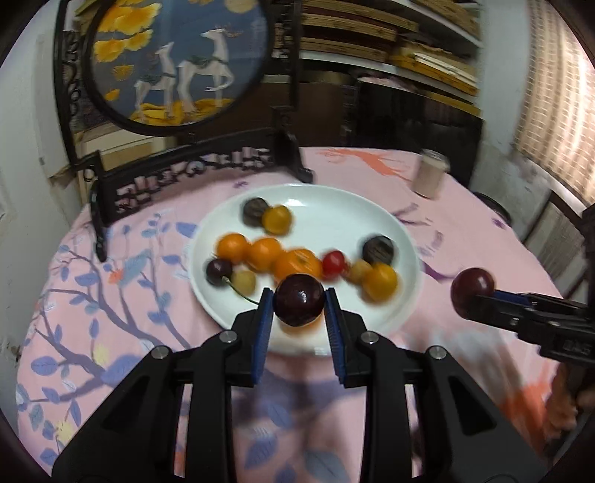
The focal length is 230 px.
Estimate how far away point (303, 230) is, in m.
0.30
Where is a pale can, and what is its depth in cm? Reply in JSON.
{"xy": [431, 175], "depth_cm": 38.2}
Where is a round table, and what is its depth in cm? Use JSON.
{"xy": [123, 320], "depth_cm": 18.0}
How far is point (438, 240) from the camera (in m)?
0.31
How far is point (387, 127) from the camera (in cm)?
101.0
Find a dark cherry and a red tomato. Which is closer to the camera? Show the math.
Dark cherry: pixel (298, 305), depth ≈ 10.9 cm
Red tomato: pixel (334, 262), depth ≈ 22.4 cm
Comparison: 10.9 < 22.4
Closer: dark cherry
